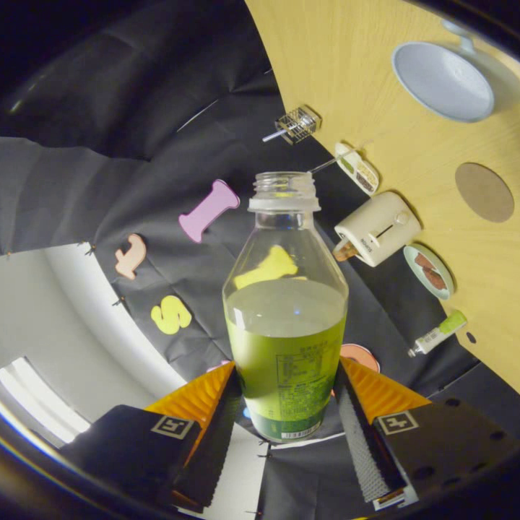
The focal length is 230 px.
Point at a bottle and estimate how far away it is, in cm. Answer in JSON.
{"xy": [286, 289], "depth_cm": 9.6}
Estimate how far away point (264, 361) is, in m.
0.10
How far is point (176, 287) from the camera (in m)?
0.95
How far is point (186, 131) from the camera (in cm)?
78.9
